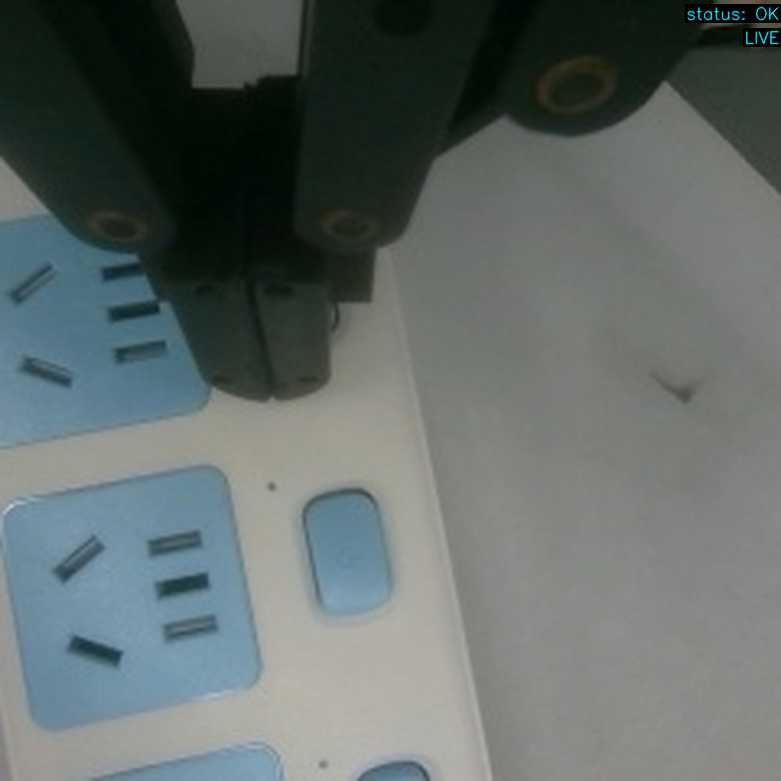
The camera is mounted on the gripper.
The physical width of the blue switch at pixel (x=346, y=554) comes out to 11 mm.
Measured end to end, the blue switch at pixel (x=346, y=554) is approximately 18 mm.
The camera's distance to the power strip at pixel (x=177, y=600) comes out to 104 mm.
